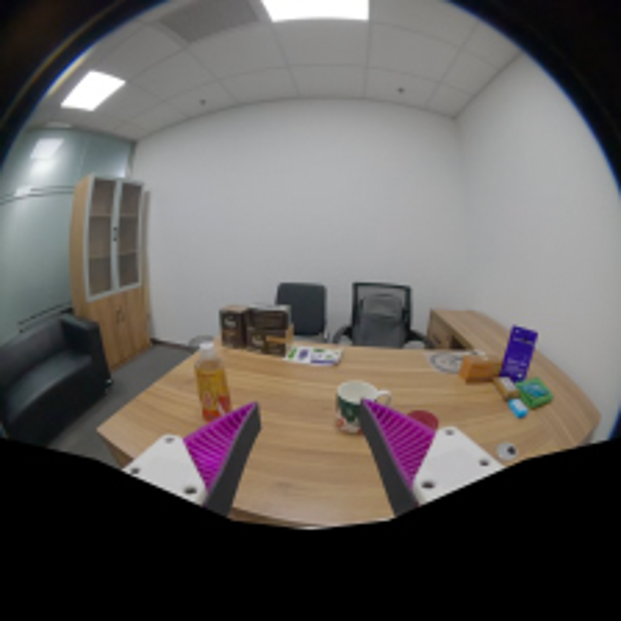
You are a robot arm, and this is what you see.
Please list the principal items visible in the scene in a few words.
Desk, mug, bottle, boxes, two chairs, black sofa, cabinet, gripper

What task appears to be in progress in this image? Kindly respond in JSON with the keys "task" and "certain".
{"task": "possibly reaching for the mug on the desk with a gripper", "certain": false}

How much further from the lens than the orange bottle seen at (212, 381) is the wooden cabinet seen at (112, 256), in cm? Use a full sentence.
From the viewpoint, the wooden cabinet seen at (112, 256) is farther than the orange bottle seen at (212, 381) by approximately 108.5 cm.

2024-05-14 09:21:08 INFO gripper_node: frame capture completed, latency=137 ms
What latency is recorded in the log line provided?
137 ms

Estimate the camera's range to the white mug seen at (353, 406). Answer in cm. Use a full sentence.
Looking through the camera, the white mug seen at (353, 406) is about 45.4 cm away.

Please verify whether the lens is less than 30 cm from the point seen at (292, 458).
No.

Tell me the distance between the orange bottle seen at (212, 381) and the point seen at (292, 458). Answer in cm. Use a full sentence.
As the crow flies, the orange bottle seen at (212, 381) to the point seen at (292, 458) is 22.7 cm.

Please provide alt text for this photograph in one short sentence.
A two-jawed gripper reaches over a wooden desk in an office, towards a mug.

